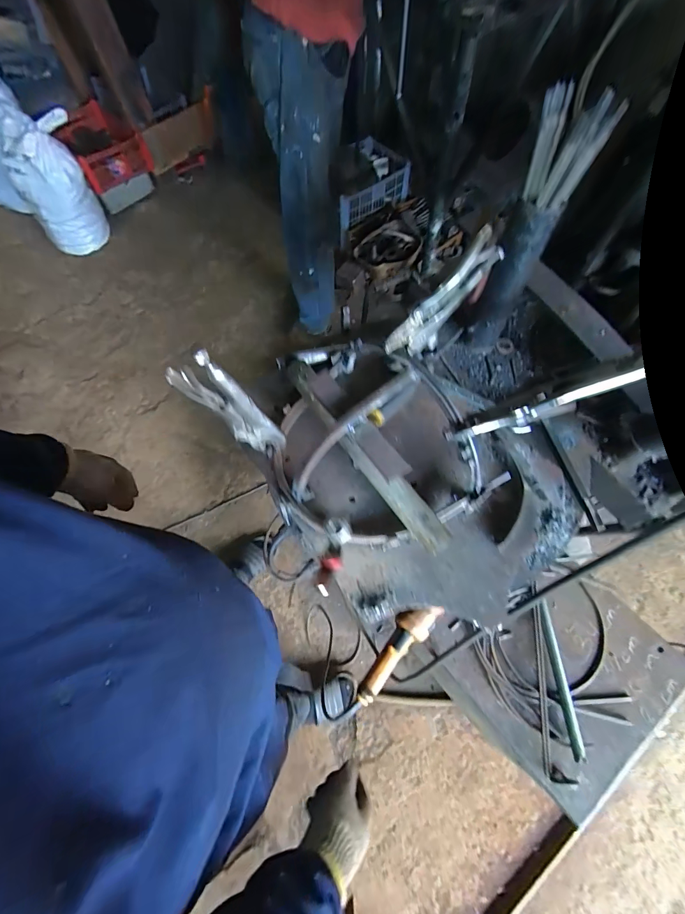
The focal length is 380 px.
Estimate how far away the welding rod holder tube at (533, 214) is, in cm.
46.1
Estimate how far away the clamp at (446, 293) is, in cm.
41.3
